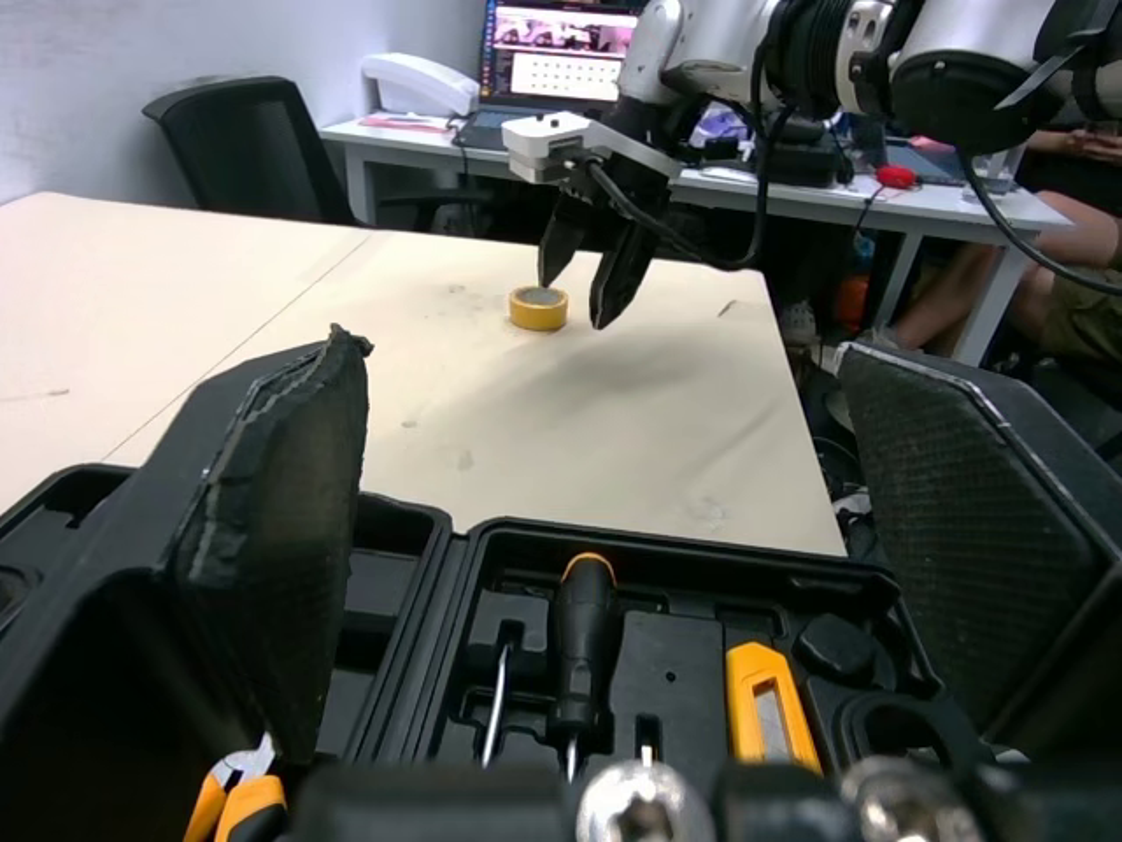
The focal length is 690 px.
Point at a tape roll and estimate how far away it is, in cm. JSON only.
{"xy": [539, 307], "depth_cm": 53.5}
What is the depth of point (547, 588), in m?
0.297
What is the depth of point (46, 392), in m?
0.441
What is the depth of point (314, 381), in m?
0.075
